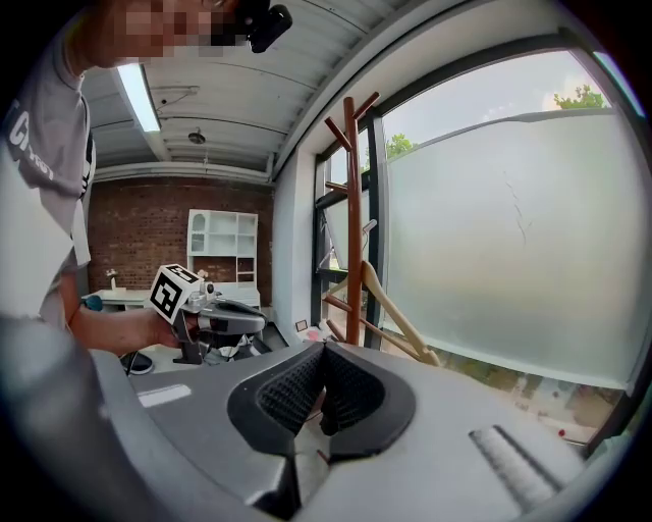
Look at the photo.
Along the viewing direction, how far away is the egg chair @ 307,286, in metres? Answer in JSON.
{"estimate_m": null}

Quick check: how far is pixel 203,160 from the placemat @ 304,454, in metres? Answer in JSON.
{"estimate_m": null}

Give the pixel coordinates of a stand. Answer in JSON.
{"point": [351, 223]}

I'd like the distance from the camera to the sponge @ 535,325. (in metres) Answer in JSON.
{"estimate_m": null}

